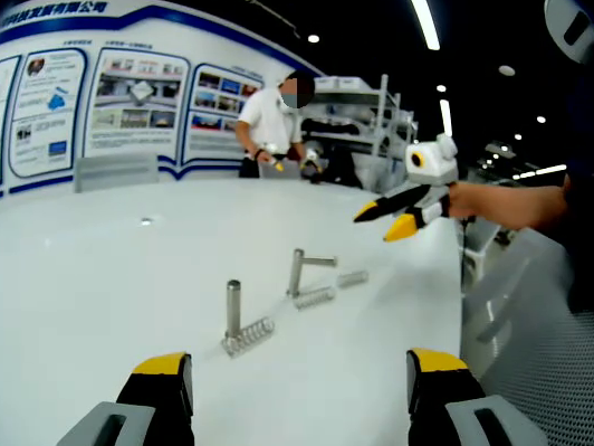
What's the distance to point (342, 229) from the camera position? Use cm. approx. 60.2 centimeters
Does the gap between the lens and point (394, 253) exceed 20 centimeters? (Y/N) Y
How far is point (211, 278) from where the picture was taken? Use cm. approx. 28.3 centimeters
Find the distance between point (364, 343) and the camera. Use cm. approx. 20.7 centimeters
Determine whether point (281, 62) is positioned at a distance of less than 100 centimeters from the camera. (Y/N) N
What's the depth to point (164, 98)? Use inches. approx. 67.1 inches
